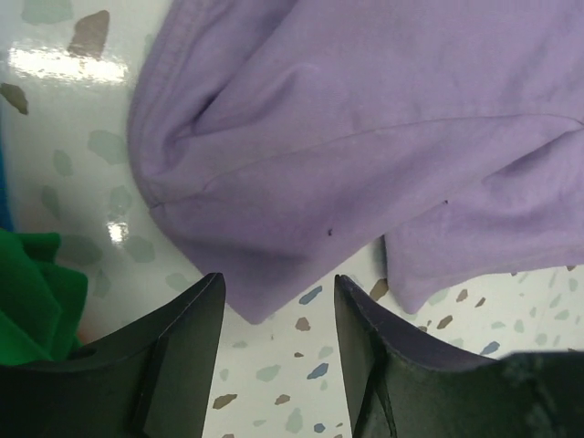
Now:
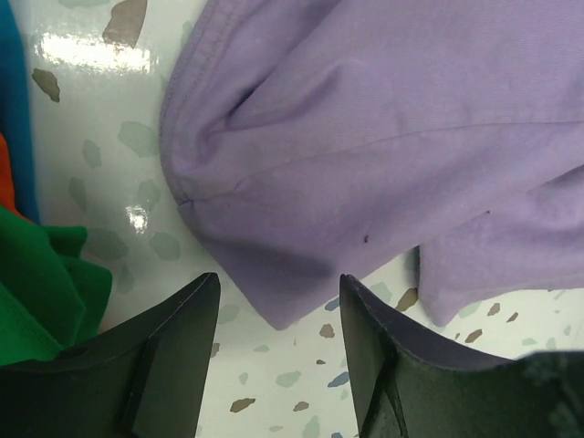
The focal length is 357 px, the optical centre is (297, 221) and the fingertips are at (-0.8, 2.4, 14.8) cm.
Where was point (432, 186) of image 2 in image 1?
[389, 180]
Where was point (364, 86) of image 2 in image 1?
[319, 89]
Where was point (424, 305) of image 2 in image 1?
[394, 294]
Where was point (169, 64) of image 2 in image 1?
[133, 74]
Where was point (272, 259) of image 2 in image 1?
[242, 256]
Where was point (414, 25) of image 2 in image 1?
[361, 31]
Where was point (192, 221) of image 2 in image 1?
[165, 223]
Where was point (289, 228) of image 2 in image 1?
[257, 226]
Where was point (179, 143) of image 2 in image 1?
[146, 149]
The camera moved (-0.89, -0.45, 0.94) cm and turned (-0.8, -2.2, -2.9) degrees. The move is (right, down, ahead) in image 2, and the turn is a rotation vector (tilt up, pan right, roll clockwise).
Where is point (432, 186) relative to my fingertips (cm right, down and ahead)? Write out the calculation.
Match in image 1: (389, 180)
Lens distortion: small
Corrected for the turn = (389, 180) rotated by (0.8, 2.2, 2.9) degrees = (406, 180)
Shift in x = 406 - 432 = -26 px
Pixels from centre = 406 - 297 = 109 px
Depth = (focal length * move right - pixels from centre * move ahead) / shift = (357 * (-0.89) - 109 * 0.94) / (-26) = (-317.73 - 102.46) / (-26) = -420.19 / (-26) = 16.2 cm
Right of the camera = (x - centre x) * depth / focal length = (432 - 297) * 16.2 / 357 = 6.1 cm
Down from the camera = (y - centre y) * depth / focal length = (186 - 221) * 16.2 / 357 = -1.6 cm
Offset = (right, down, depth) - fingertips = (6.1, -1.6, 16.2) - (-0.8, 2.4, 14.8) = (6.9, -4.0, 1.4) cm
Would the fingertips close on that exact spot? no
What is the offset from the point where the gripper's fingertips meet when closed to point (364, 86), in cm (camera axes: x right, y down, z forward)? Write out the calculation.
Match in image 1: (319, 89)
Lens distortion: small
Corrected for the turn = (319, 89) rotated by (0.8, 2.2, 2.9) degrees = (340, 84)
Shift in x = 340 - 364 = -24 px
Pixels from centre = 340 - 297 = 43 px
Depth = (focal length * move right - pixels from centre * move ahead) / shift = (357 * (-0.89) - 43 * 0.94) / (-24) = (-317.73 - 40.42) / (-24) = -358.15 / (-24) = 14.9 cm
Right of the camera = (x - centre x) * depth / focal length = (364 - 297) * 14.9 / 357 = 2.8 cm
Down from the camera = (y - centre y) * depth / focal length = (86 - 221) * 14.9 / 357 = -5.6 cm
Offset = (right, down, depth) - fingertips = (2.8, -5.6, 14.9) - (-0.8, 2.4, 14.8) = (3.6, -8.0, 0.1) cm
Would the fingertips close on that exact spot? no
